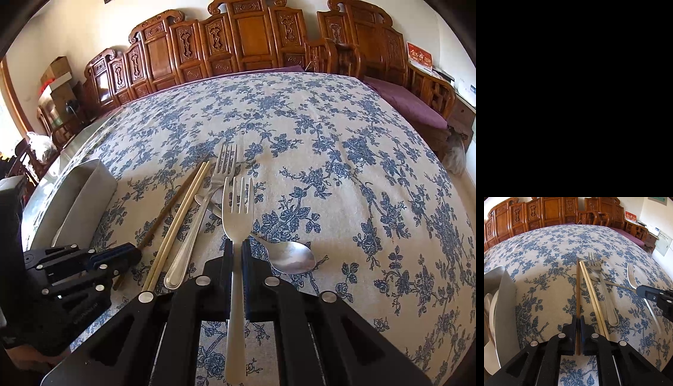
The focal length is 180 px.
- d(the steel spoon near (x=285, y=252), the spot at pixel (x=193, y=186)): 13 cm
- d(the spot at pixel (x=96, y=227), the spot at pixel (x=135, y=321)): 23 cm
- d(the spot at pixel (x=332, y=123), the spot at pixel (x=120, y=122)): 61 cm
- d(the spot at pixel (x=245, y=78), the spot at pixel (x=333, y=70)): 36 cm
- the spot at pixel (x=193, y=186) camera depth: 21 cm
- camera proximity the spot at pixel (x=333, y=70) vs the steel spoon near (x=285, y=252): the steel spoon near (x=285, y=252)
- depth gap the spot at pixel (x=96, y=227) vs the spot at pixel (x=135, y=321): 16 cm
